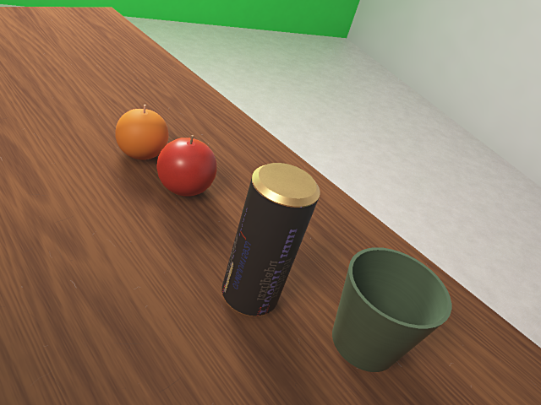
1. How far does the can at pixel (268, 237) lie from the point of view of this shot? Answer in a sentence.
Its depth is about 34.9 centimeters.
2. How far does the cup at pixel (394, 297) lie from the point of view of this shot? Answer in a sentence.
Its depth is about 42.0 centimeters.
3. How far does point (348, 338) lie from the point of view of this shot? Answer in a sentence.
Its depth is about 38.2 centimeters.
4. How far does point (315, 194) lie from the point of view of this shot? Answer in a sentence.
Its depth is about 34.4 centimeters.
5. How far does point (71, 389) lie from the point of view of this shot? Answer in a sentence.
Its depth is about 31.6 centimeters.
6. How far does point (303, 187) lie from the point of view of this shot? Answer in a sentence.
Its depth is about 34.5 centimeters.
